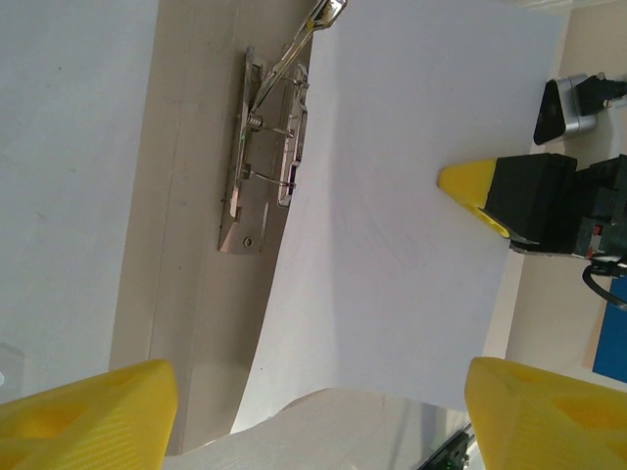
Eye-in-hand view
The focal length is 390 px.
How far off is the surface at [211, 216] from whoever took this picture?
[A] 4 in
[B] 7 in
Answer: B
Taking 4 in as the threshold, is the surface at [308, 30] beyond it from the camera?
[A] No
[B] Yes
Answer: B
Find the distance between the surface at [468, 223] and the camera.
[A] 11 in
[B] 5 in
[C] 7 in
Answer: A
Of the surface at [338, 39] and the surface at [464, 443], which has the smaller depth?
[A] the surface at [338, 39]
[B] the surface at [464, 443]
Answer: A
